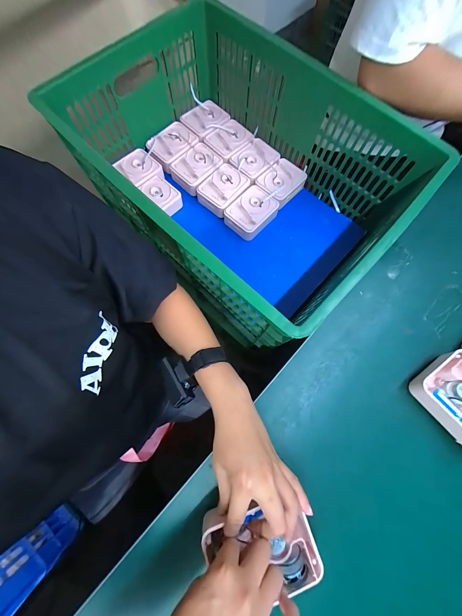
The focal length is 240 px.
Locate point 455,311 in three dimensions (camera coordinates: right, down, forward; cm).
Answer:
(39.6, 0.6, 42.1)

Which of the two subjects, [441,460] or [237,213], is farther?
[237,213]

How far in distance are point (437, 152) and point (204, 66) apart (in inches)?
23.85

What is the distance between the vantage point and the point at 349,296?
42.2 cm

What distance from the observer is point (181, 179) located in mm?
645

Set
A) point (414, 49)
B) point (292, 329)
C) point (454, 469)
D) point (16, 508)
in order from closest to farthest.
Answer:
point (16, 508) < point (292, 329) < point (454, 469) < point (414, 49)

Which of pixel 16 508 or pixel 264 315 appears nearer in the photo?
pixel 16 508

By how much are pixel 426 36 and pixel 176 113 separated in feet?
1.891

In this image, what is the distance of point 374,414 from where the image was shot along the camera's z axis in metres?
0.406

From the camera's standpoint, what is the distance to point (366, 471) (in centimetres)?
40.8

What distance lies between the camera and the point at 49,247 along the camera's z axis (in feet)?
0.648

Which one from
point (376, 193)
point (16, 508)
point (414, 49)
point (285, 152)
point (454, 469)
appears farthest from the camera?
point (285, 152)

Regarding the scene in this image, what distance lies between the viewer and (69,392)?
0.698 ft

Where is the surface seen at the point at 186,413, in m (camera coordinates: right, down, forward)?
(-0.102, 0.239, 0.542)

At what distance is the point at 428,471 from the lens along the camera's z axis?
386 mm

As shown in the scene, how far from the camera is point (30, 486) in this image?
0.205m

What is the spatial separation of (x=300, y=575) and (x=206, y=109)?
99.0cm

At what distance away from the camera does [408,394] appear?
0.385 m

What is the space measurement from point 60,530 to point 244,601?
595 mm

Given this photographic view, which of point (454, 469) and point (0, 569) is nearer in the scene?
point (454, 469)

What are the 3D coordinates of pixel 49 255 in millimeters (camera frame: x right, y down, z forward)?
(-150, -43, 197)

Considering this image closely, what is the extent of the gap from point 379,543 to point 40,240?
1.979 ft

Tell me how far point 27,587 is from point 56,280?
629mm
